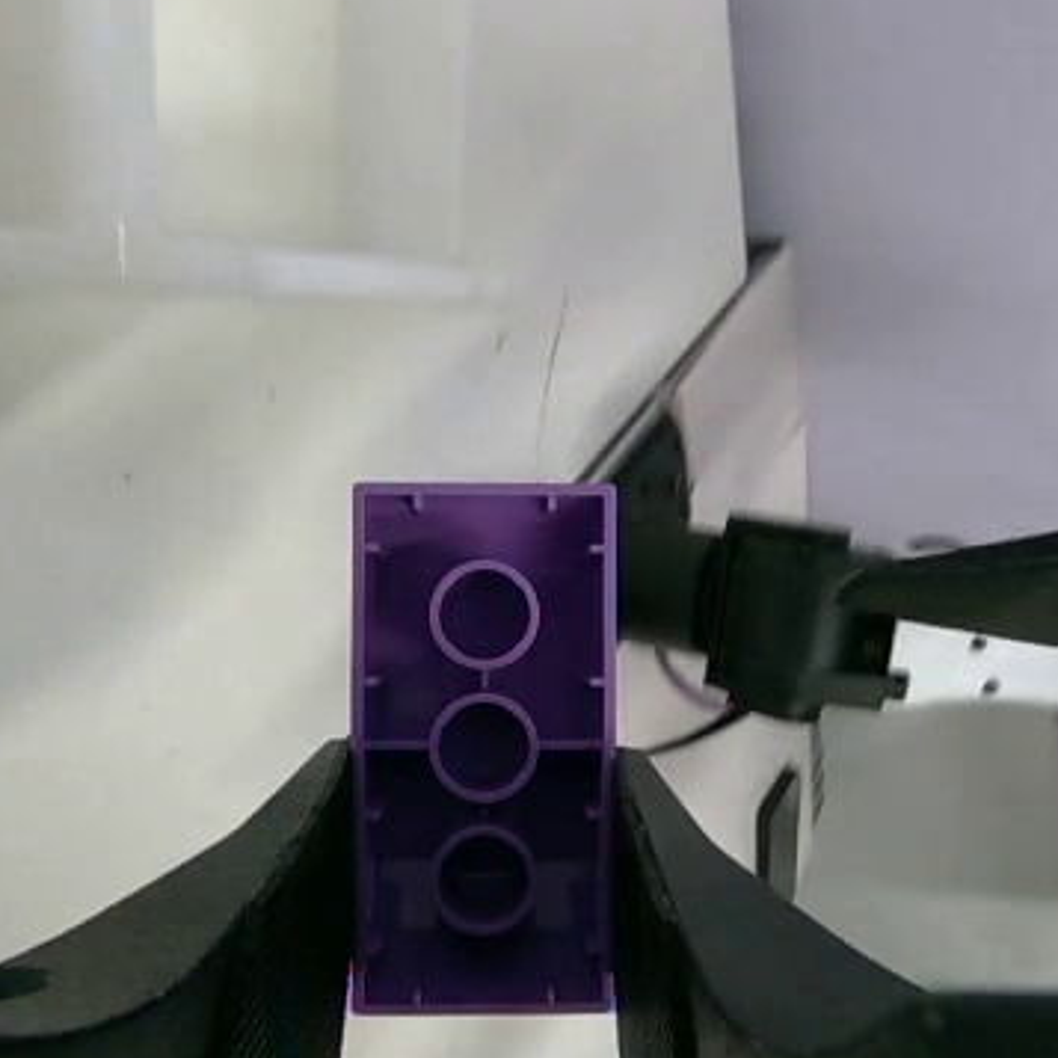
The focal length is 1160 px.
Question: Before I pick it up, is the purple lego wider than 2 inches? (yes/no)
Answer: No

